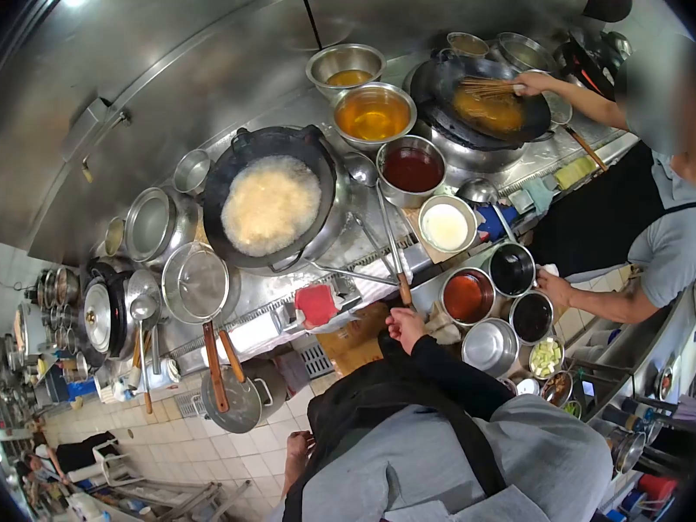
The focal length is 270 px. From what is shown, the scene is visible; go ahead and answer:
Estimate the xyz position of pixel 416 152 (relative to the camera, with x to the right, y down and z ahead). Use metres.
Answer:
(0.199, -0.314, 0.711)

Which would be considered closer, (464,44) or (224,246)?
(224,246)

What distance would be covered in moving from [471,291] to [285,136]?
0.75 m

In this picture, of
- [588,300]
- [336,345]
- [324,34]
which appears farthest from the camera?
[336,345]

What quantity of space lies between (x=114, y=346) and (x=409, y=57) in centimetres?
199.3

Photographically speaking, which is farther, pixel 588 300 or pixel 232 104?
pixel 232 104

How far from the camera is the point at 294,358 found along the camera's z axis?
147.5 centimetres

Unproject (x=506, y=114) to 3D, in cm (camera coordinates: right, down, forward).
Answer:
(56.6, -52.3, 72.5)

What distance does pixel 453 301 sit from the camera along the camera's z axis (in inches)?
30.39

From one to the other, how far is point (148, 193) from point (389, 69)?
120.1cm

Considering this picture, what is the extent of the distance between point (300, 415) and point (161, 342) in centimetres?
96.5

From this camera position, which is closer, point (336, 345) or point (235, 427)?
point (235, 427)

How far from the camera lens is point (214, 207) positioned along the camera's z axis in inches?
30.30

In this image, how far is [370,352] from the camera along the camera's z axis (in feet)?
4.65

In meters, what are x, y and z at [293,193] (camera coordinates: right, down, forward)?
(-0.168, -0.209, 0.799)

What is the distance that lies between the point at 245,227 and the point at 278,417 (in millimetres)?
1279

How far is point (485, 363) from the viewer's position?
2.195ft

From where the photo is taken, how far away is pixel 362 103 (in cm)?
74.3

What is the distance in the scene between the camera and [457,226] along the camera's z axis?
0.72 meters

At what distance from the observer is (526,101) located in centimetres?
66.9

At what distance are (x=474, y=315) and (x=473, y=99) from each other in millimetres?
782

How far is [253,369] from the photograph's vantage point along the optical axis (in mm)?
945

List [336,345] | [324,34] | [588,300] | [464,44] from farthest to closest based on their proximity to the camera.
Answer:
[336,345]
[464,44]
[324,34]
[588,300]
